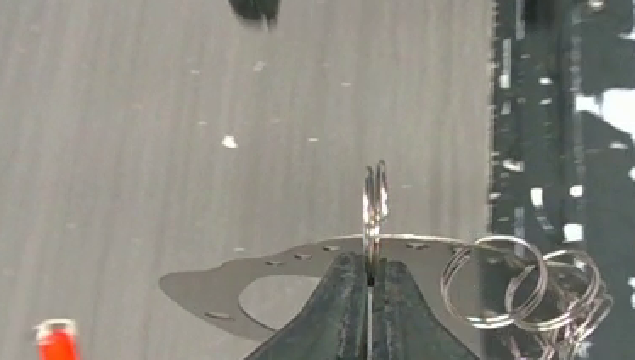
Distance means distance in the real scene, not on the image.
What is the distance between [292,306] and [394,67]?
191 mm

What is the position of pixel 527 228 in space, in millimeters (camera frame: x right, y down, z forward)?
(142, 33, 485)

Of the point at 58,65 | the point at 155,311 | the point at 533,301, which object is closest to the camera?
the point at 533,301

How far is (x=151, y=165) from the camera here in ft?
1.829

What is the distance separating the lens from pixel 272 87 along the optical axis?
560mm

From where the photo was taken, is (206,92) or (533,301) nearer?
(533,301)

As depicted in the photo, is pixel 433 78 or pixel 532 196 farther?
pixel 433 78

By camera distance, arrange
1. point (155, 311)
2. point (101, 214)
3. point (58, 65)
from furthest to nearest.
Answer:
point (58, 65) > point (101, 214) > point (155, 311)

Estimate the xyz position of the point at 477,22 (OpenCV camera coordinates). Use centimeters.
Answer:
(12.2, -11.8, 54.5)

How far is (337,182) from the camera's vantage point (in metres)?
0.524

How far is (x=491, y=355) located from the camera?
463mm

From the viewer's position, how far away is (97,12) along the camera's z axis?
0.615 m

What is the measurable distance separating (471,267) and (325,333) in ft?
1.311

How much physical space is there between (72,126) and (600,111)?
0.395 m

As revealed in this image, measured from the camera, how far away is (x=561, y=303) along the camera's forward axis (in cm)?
46.5

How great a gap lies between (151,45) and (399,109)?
0.208 metres

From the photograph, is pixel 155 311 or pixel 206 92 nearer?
pixel 155 311

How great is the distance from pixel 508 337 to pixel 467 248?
6.3cm

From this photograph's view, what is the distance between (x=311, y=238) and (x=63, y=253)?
18.2 cm

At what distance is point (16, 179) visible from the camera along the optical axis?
0.575 meters

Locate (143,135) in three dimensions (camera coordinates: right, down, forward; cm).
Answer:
(-13.0, -3.4, 56.7)

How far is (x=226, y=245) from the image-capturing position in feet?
1.720

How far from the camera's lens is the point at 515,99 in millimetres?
518
